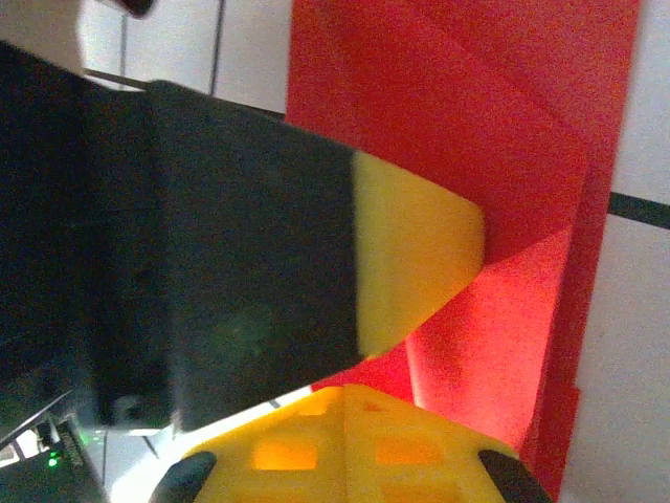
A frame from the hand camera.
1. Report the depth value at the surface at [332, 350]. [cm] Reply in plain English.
Approximately 6.5 centimetres.
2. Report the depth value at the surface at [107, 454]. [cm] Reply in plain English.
Approximately 30.7 centimetres.
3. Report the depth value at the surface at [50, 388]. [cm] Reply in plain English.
Approximately 7.0 centimetres.
